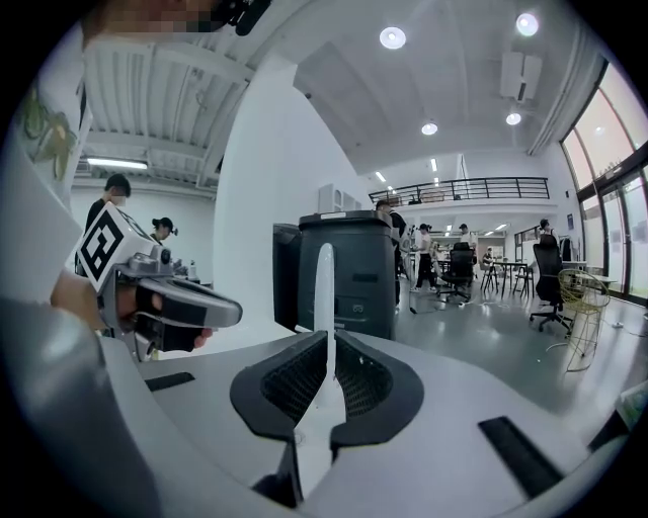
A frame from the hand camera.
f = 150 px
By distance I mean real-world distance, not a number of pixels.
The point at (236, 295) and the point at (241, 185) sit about 48 cm from each other.
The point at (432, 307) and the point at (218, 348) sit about 280 cm from each other.
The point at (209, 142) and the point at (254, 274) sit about 266 cm from each other.
